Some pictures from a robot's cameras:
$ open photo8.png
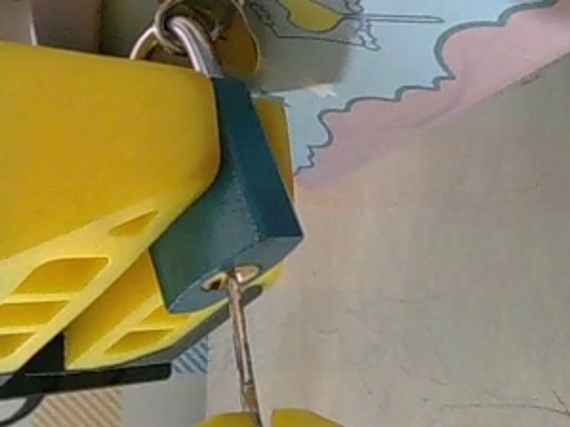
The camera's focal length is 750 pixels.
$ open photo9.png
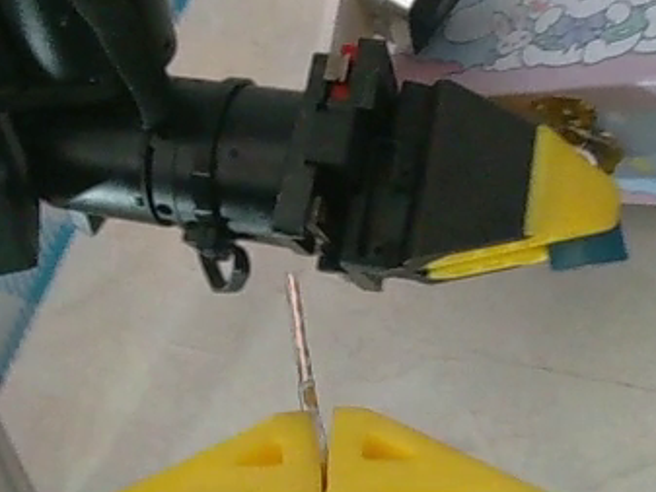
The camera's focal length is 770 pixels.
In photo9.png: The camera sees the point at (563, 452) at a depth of 303 millimetres.
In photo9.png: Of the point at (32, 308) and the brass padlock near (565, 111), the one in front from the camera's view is the brass padlock near (565, 111).
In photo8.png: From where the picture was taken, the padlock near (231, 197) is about 93 millimetres away.
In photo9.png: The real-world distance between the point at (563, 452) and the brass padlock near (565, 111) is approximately 135 millimetres.
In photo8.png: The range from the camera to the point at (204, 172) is 94 millimetres.
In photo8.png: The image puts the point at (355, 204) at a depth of 316 millimetres.
